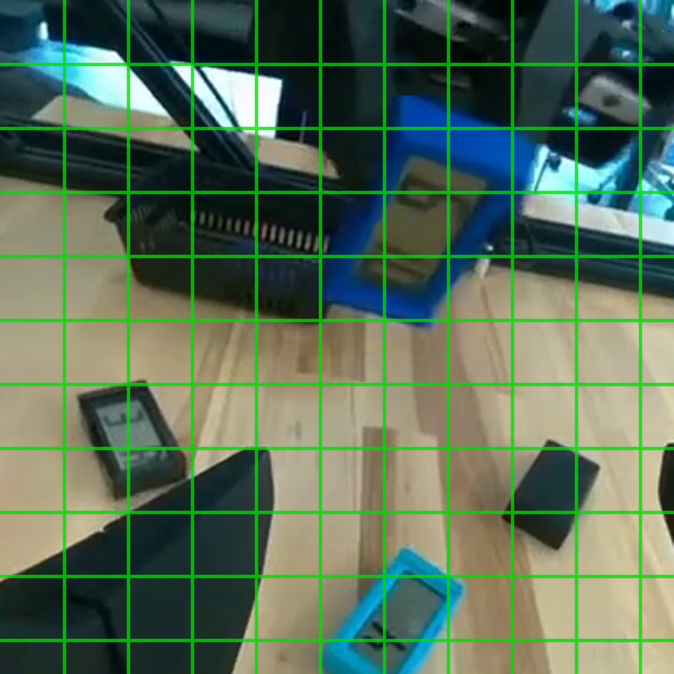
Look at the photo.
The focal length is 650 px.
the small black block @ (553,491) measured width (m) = 0.03
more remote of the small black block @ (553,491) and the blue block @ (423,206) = small black block
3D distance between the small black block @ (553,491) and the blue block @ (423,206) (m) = 0.24
